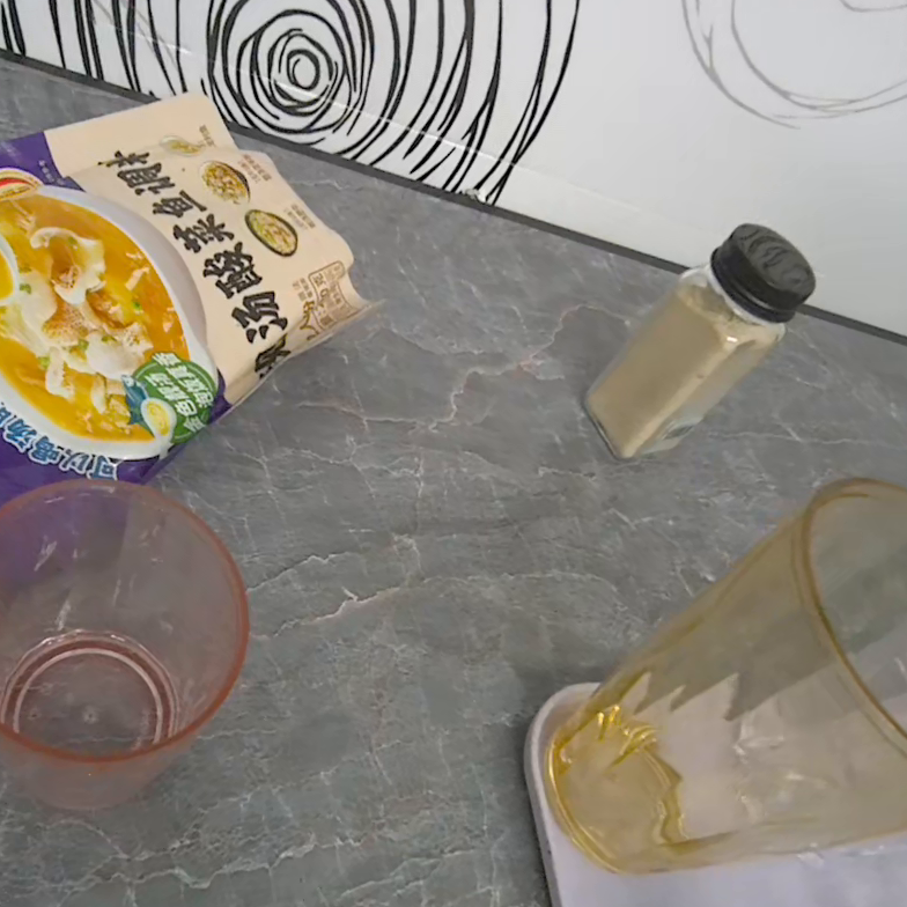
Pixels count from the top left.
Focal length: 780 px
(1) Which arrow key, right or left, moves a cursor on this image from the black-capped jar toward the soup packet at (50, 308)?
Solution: Left.
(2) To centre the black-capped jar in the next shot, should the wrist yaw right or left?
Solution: Right.
